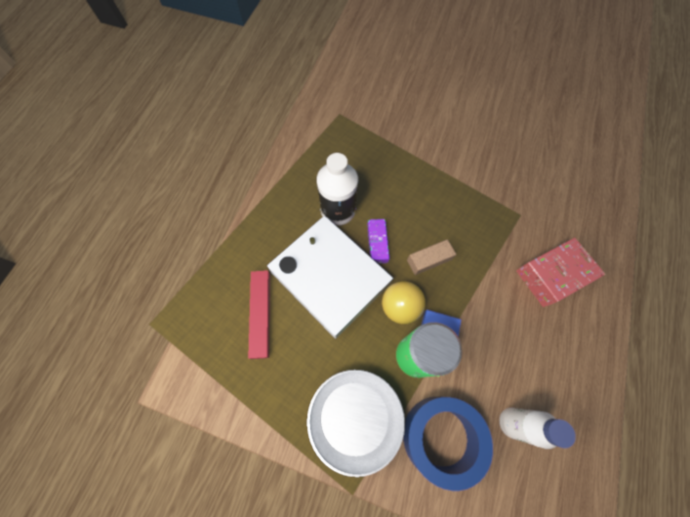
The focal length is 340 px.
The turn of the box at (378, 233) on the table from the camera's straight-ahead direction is 4 deg.
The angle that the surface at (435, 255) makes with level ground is 0 deg.
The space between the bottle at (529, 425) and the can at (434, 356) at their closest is 0.114 metres.
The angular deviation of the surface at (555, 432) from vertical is 89 deg.
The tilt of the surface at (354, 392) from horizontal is 0 deg.
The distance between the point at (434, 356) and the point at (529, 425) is 0.151 metres.
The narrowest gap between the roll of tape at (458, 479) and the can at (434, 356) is 0.030 metres.
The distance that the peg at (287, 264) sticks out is 0.007 metres.
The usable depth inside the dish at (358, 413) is 0.037 metres.
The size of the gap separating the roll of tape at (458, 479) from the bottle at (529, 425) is 0.035 metres.
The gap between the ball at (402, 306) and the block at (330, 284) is 0.005 metres.
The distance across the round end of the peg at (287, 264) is 0.029 metres.
